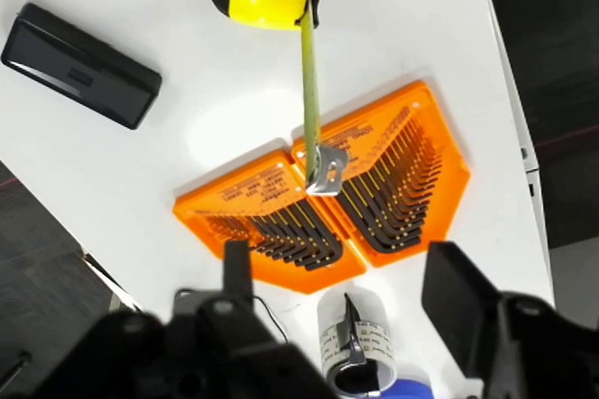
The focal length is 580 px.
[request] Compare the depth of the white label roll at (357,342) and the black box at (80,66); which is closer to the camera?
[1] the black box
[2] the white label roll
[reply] 1
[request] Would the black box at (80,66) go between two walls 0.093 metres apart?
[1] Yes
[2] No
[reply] 1
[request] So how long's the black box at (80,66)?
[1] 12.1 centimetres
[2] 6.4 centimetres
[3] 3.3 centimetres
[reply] 1
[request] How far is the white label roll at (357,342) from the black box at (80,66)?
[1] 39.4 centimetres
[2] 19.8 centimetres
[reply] 1
